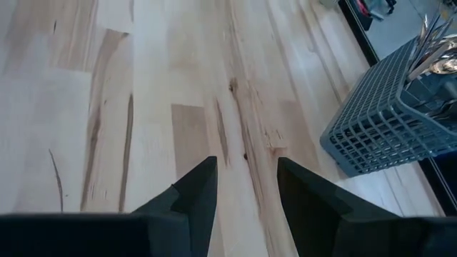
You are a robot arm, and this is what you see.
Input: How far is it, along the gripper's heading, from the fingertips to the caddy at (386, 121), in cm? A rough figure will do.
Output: 19 cm
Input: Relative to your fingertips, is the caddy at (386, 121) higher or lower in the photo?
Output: higher
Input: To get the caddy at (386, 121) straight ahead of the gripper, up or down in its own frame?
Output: down
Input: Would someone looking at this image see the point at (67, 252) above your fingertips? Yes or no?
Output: no
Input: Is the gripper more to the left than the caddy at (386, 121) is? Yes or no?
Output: yes
